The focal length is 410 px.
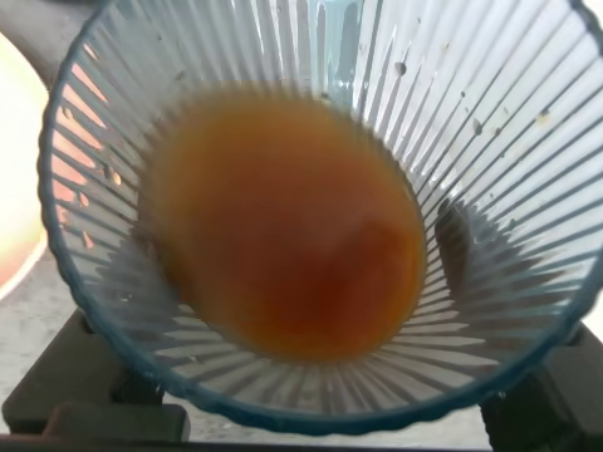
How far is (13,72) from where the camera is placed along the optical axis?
16.5cm

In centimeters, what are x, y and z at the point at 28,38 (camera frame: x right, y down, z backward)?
(-16.1, -11.1, -23.1)

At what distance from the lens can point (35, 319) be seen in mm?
217

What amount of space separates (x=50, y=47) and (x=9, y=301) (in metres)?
0.152

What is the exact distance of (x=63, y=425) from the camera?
0.060 m

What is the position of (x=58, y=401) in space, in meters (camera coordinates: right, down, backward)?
(-0.040, 0.029, -0.065)

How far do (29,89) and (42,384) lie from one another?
0.150 metres

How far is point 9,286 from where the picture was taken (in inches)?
6.07

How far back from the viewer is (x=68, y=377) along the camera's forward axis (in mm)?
69

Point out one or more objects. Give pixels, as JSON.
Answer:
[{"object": "cup", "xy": [338, 201]}, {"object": "liquid", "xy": [282, 220]}]

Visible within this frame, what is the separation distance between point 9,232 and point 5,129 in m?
0.049

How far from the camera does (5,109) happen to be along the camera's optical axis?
180 millimetres

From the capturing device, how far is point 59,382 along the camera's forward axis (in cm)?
6.8

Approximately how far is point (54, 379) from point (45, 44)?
0.242m

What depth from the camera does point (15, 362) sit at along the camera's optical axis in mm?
209
